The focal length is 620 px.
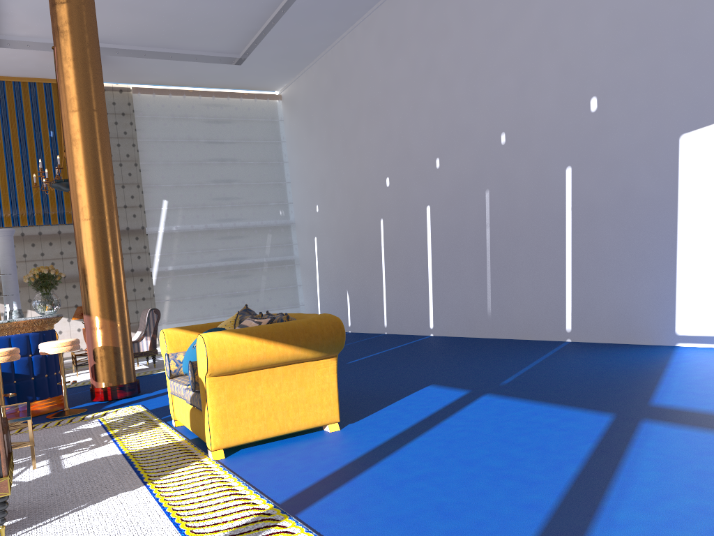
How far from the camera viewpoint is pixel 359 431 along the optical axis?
4.37m

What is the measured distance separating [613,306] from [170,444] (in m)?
5.07

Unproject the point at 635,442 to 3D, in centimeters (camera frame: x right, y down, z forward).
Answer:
(146, 93, 341)

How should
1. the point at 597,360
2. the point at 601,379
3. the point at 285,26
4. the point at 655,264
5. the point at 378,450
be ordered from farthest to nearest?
1. the point at 285,26
2. the point at 655,264
3. the point at 597,360
4. the point at 601,379
5. the point at 378,450

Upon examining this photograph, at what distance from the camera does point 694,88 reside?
6058mm

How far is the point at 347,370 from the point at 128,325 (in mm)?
2659

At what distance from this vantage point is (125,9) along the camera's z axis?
10495 millimetres

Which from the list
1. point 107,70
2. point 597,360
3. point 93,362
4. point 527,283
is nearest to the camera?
point 597,360

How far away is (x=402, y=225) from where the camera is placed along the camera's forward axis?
10865 millimetres

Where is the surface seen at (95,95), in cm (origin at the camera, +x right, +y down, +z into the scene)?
(-322, -209, 724)

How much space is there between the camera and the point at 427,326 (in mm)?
10497

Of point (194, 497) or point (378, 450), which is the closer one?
point (194, 497)

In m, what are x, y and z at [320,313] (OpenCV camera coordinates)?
(-1.15, 0.88, 14.24)

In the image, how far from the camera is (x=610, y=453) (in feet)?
10.7

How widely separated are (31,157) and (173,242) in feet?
10.5

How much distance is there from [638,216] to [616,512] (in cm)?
490

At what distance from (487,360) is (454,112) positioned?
4.13m

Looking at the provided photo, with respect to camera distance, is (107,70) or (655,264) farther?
(107,70)

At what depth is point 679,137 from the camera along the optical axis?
6245 millimetres

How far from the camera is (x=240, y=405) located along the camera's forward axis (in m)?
4.12

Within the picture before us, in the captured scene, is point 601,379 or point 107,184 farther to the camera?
point 107,184

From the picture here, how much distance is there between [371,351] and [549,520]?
6654 mm

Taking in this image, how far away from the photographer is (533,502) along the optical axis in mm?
2734
